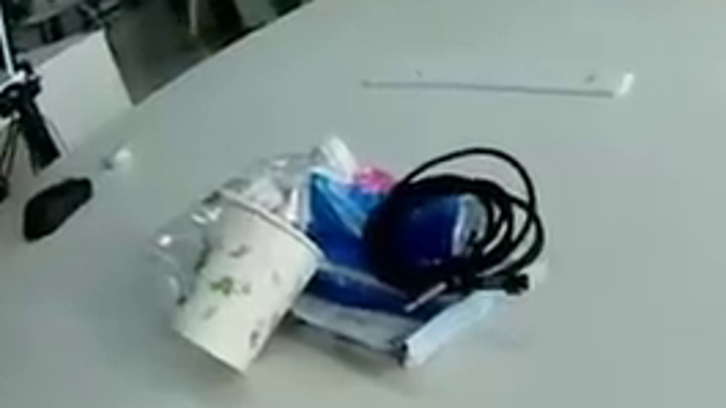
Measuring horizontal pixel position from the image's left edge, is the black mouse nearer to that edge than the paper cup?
yes
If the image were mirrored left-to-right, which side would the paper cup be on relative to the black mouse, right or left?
left
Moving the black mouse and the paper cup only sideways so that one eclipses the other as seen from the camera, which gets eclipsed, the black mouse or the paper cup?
the black mouse
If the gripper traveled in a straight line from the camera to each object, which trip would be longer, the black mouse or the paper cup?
the black mouse
